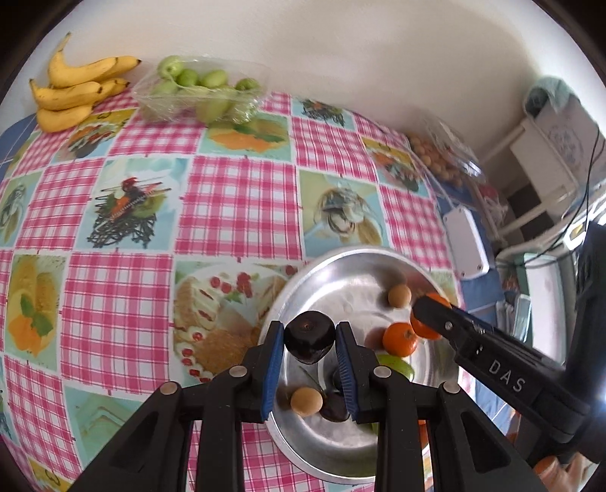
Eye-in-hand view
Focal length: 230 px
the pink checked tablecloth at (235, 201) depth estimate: 223 mm
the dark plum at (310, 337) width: 28 mm
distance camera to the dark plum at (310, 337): 115 mm
